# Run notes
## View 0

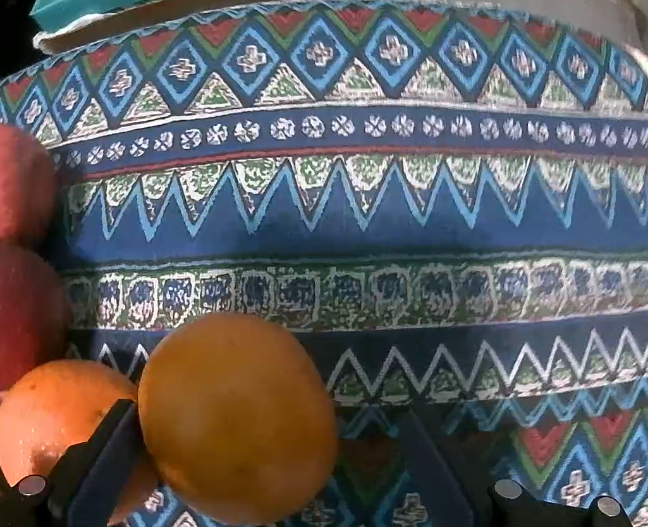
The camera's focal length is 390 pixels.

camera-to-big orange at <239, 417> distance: 8.8 cm.
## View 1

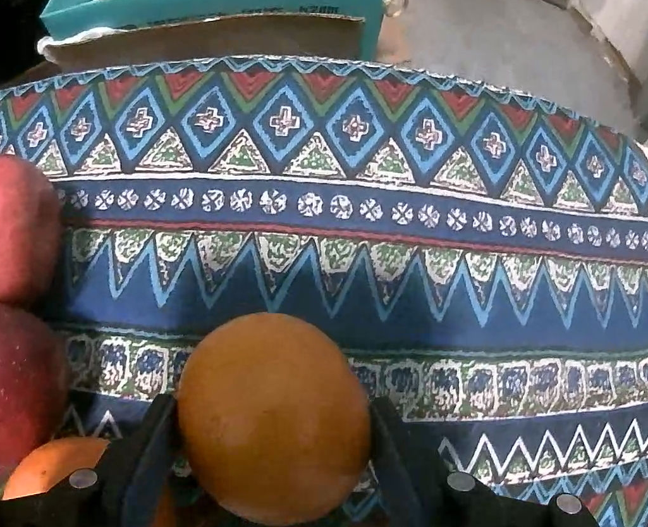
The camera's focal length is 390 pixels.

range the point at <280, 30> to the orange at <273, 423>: 37.9 cm.
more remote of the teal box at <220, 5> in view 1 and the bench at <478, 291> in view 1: The teal box.
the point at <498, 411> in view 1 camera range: 15.1 cm.
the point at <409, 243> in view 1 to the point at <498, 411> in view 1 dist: 8.6 cm.
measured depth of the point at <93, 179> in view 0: 17.4 cm.
